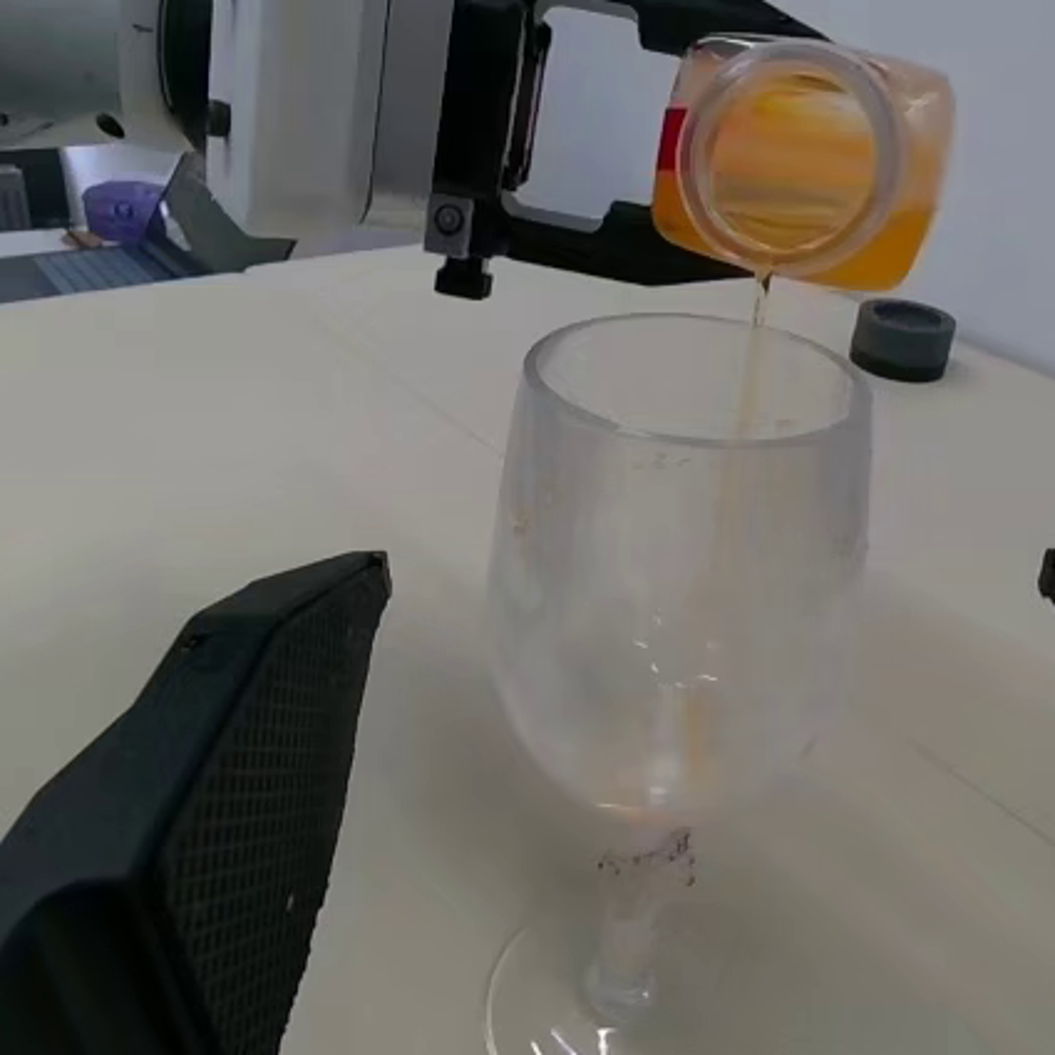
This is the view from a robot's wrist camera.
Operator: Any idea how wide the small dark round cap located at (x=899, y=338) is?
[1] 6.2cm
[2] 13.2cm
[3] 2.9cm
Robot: [1]
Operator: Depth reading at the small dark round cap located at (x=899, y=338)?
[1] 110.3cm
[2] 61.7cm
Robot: [2]
